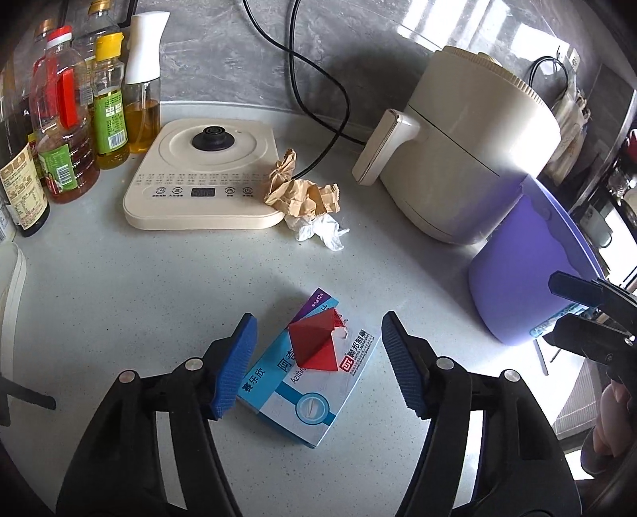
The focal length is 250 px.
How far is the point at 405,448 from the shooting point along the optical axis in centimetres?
14.3

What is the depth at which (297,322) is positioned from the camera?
6.14 inches

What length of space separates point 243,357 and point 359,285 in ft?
0.520

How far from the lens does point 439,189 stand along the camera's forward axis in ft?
0.883

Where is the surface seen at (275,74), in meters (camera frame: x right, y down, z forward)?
(-0.065, -0.275, 0.295)

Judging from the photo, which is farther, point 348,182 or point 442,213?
point 348,182

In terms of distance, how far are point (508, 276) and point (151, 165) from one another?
41.9 cm

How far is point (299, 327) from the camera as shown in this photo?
0.150 m

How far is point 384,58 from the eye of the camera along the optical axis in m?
0.293

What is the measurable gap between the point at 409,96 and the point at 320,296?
39.7cm

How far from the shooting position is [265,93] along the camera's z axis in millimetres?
317

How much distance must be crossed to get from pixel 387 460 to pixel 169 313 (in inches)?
8.06

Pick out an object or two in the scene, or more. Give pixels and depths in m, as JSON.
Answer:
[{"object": "white tissue", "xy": [318, 233], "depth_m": 0.240}, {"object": "bucket", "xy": [513, 278], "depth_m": 0.207}, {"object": "blue-and-white medicine box", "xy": [310, 405], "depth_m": 0.133}, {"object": "cream air fryer", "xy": [470, 151], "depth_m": 0.219}, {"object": "grey counter", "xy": [159, 294], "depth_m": 0.165}]

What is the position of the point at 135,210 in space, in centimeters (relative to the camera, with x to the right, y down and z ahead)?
(-16.3, -4.0, 17.2)

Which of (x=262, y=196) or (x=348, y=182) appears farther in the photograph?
(x=348, y=182)

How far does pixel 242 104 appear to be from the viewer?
32.2 cm

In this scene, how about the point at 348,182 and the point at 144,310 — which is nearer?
the point at 144,310

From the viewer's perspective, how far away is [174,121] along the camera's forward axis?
0.284 metres
